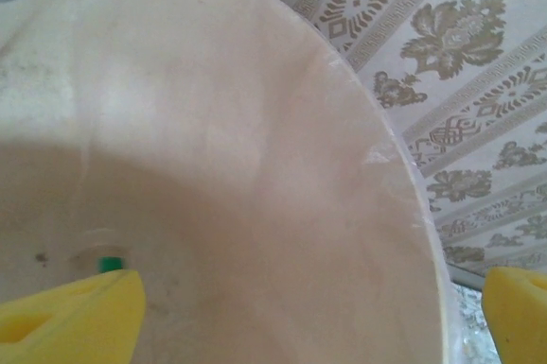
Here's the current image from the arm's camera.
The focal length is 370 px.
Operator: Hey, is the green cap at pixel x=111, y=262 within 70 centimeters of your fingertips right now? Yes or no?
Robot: yes
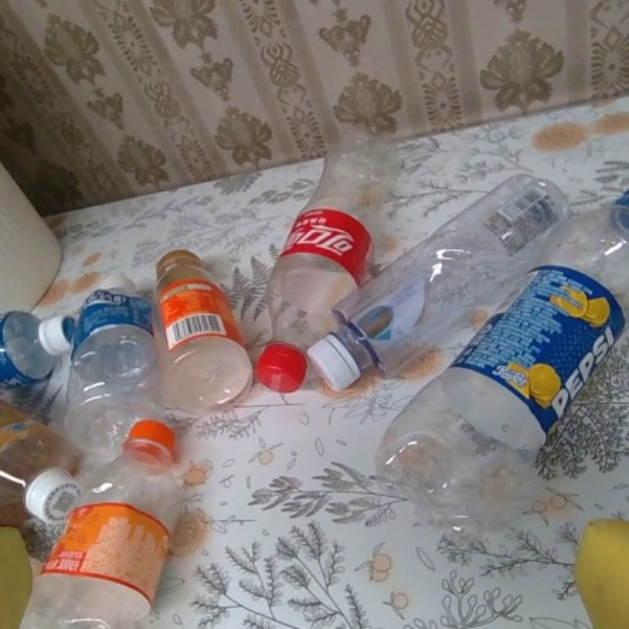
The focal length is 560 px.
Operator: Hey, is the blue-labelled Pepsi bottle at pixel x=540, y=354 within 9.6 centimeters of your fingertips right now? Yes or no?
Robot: no
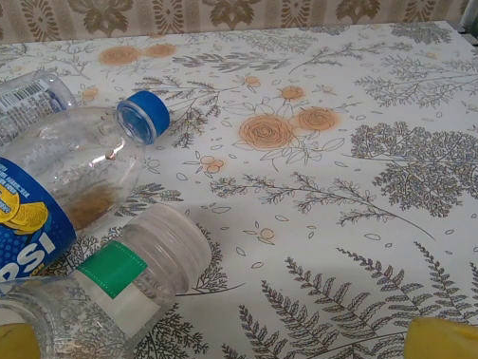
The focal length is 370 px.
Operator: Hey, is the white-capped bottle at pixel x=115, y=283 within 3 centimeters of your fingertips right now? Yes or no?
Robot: no
